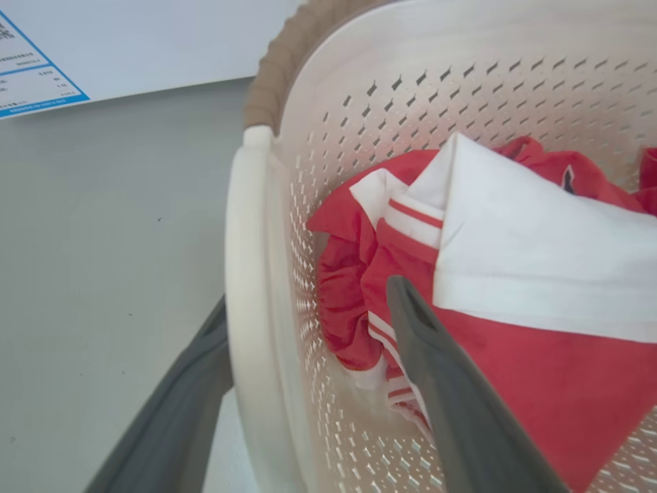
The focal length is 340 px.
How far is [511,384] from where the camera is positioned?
151 mm

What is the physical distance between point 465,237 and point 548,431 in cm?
9.5

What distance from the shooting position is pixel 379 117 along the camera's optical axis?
0.528 feet

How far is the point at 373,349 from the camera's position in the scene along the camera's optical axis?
195 millimetres

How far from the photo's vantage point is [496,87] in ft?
0.54

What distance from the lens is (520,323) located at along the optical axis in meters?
0.15

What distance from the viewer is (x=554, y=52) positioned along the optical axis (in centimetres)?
15.5

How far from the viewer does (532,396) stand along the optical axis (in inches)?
5.87

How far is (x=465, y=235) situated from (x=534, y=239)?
0.03 metres

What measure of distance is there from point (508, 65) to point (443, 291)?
11.3 cm

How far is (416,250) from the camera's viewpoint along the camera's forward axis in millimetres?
168

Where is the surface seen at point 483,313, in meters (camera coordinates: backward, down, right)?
(-0.153, 0.031, 0.070)

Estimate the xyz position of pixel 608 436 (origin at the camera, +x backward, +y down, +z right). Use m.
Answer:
(-0.146, 0.085, 0.125)

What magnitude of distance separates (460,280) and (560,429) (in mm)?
80
